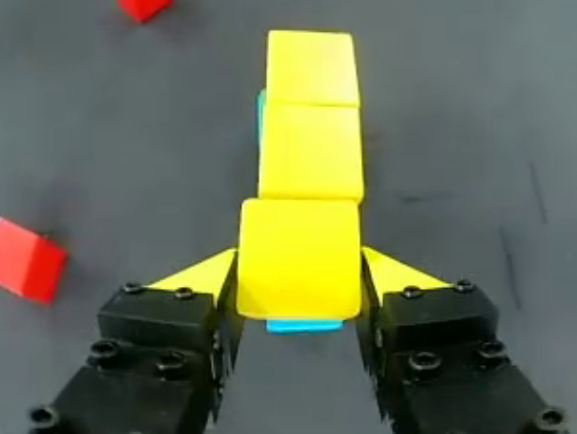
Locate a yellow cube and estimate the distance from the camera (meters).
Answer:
(298,257), 0.102 meters

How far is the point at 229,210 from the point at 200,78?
0.08m

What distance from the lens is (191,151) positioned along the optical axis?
208 millimetres

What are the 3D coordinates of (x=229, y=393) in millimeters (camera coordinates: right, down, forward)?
(-27, 83, 173)

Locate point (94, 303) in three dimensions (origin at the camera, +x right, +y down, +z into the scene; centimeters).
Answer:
(-9.5, 4.8, 18.2)

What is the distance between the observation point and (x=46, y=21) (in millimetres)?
235

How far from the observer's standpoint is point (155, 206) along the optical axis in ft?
0.65

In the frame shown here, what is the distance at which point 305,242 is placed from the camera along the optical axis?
0.10 m

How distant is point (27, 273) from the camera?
0.513 feet

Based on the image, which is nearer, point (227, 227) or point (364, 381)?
point (364, 381)

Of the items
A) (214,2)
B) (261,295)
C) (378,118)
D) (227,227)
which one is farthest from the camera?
(214,2)

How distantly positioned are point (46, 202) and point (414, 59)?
0.24m

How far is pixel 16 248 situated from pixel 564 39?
390 millimetres

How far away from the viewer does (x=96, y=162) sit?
20.4cm

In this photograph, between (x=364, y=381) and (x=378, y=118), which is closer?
(x=364, y=381)

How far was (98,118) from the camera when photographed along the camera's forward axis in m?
0.21

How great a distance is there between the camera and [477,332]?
7.6 cm

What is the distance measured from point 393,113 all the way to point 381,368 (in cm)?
16.9
